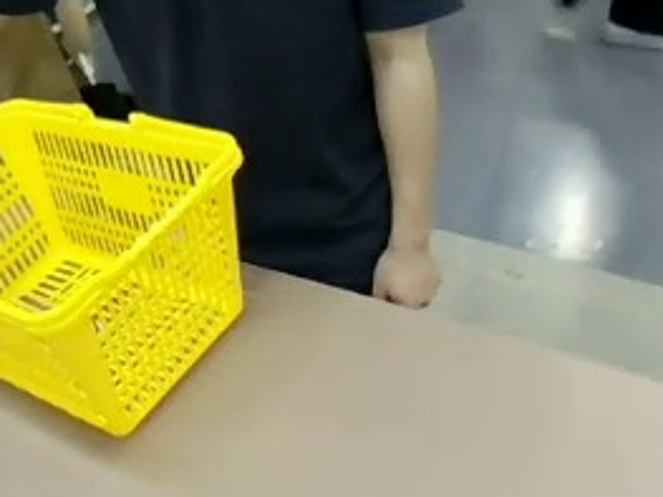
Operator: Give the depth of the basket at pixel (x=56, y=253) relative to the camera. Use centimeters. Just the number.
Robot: 105.1
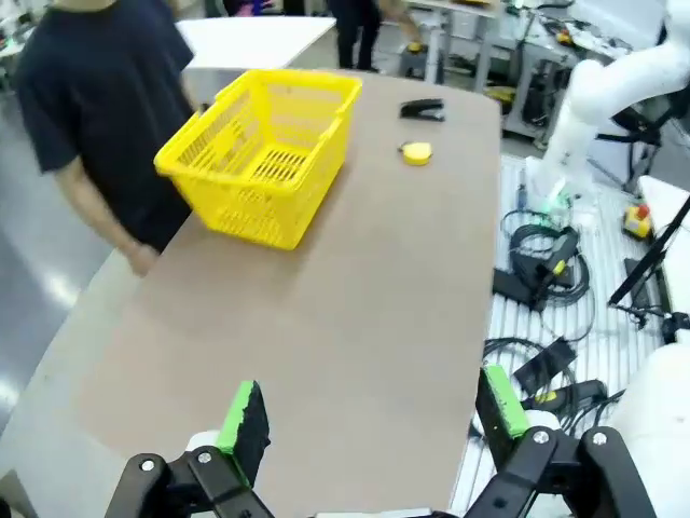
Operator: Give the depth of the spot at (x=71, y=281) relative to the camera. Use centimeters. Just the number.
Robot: 171.2
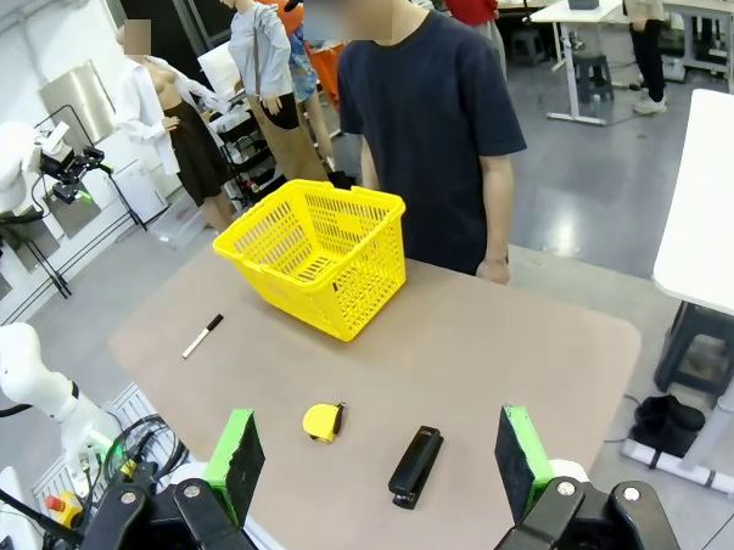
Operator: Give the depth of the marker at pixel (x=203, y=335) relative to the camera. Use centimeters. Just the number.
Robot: 110.5
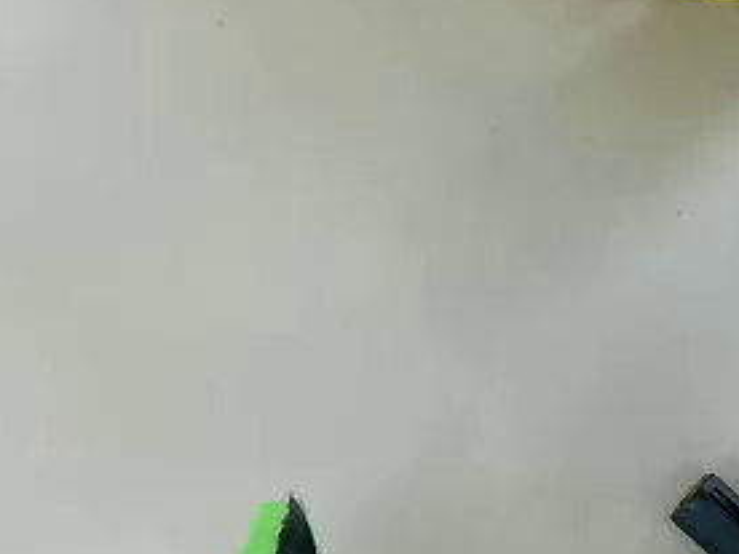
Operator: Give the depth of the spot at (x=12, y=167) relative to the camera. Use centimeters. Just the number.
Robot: 30.7
